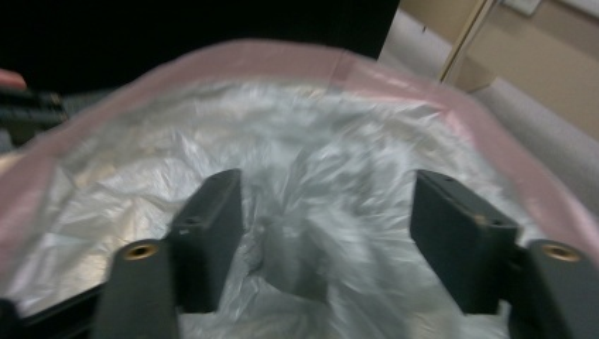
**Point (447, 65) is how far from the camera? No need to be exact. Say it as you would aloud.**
One hundred fifty-three centimetres.

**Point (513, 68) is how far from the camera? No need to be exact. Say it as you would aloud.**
One hundred thirty-three centimetres.

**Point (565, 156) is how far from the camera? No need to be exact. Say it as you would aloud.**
One hundred fifty-eight centimetres.

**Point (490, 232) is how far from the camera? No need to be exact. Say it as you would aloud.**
Seven centimetres.

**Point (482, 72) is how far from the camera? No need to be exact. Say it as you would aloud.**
One hundred seventy centimetres.

